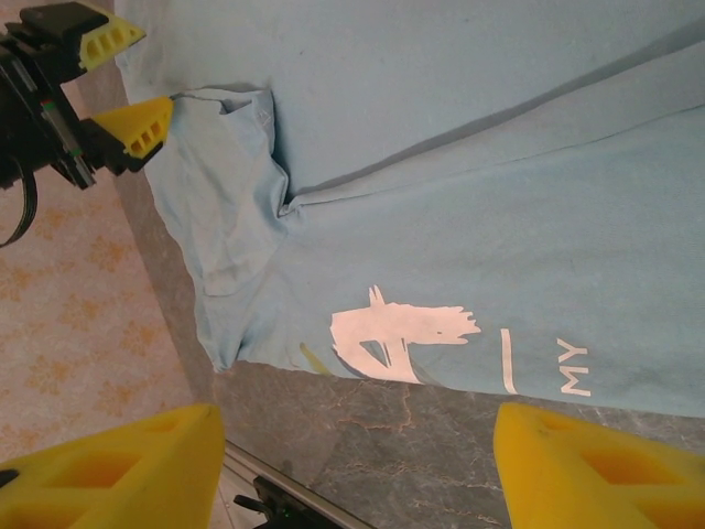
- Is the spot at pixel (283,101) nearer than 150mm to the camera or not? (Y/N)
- N.
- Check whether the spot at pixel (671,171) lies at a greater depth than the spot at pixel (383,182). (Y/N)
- N.
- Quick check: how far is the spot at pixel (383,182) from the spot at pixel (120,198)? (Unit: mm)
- Approximately 534mm.
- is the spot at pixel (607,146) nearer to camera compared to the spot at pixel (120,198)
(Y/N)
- Y.
